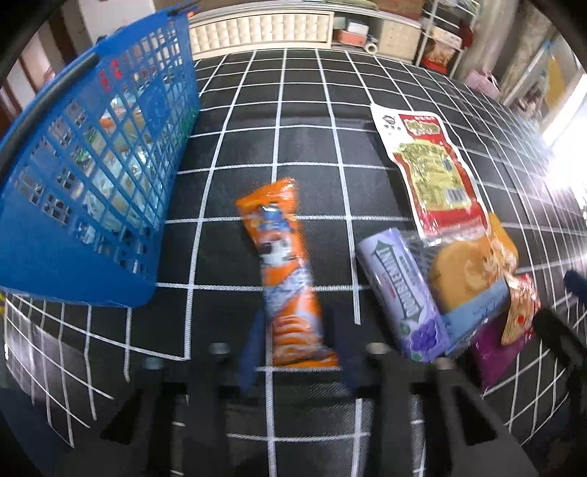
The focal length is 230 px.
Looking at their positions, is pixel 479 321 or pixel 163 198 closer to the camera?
pixel 479 321

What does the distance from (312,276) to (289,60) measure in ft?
1.01

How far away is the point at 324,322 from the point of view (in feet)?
0.35

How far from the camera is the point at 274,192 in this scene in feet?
0.44

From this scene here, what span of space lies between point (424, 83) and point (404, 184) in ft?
0.82

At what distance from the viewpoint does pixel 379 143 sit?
177mm

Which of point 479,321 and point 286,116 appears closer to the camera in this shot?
point 479,321

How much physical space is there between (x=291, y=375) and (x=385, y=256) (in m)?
0.08

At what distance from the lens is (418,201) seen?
0.15 m

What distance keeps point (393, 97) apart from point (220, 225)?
0.801 ft

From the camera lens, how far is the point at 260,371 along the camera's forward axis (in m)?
0.11

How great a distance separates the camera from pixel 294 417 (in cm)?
9.6

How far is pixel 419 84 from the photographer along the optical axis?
0.24m

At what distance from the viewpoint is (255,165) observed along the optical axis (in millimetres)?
166

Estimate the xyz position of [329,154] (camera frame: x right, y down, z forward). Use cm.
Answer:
(2.8, -6.7, 17.0)

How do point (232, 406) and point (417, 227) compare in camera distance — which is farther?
point (417, 227)

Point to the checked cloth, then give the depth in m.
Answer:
(312,147), 0.173 m

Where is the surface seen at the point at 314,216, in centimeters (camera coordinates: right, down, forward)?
(1.4, -1.4, 14.7)

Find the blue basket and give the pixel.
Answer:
(91,175)
